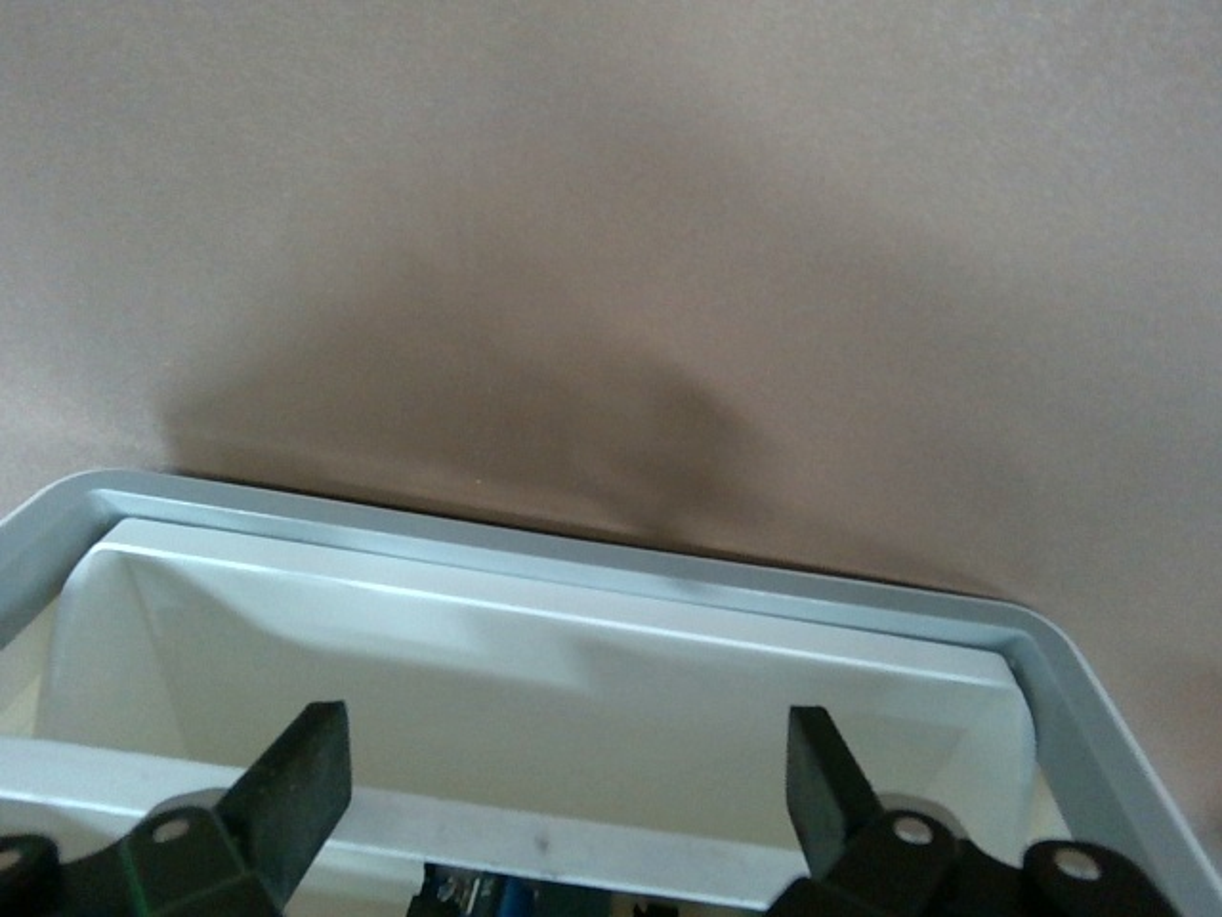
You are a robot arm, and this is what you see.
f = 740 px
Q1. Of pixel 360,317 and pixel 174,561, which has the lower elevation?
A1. pixel 360,317

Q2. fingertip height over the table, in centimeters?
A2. 6.4 cm

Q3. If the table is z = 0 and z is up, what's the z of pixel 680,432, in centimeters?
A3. 0.0 cm

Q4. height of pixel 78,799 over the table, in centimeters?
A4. 9.2 cm

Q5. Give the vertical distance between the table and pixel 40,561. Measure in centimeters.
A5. 4.1 cm

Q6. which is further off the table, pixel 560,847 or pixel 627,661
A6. pixel 560,847

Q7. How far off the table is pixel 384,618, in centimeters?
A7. 2.9 cm

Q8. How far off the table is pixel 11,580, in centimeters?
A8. 4.9 cm

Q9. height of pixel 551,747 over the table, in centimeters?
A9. 3.0 cm

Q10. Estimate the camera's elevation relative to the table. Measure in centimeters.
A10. 16.5 cm

